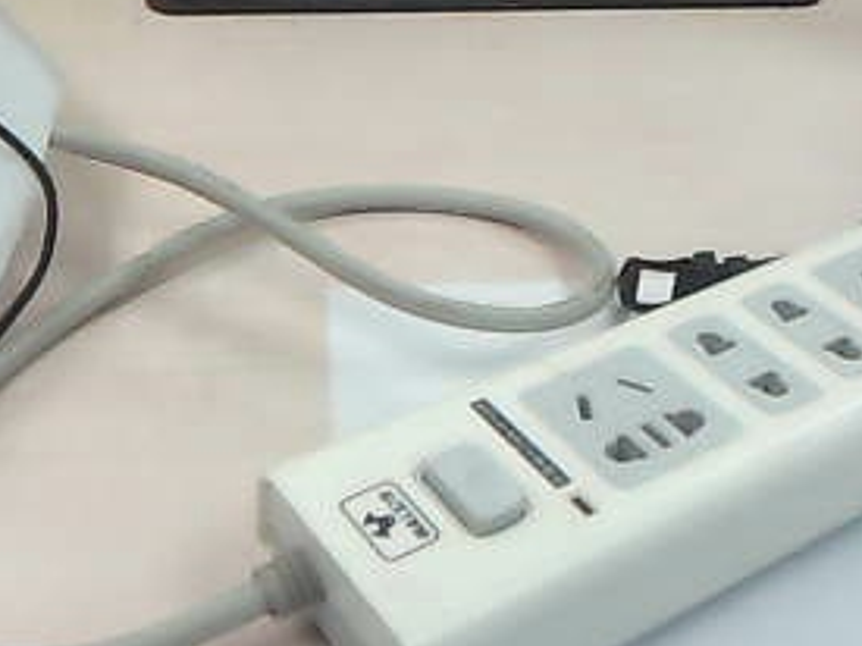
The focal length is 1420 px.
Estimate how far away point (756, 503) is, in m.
0.286
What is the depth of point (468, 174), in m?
0.444
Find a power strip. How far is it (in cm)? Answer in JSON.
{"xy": [521, 528], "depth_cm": 26.6}
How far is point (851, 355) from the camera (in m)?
0.313
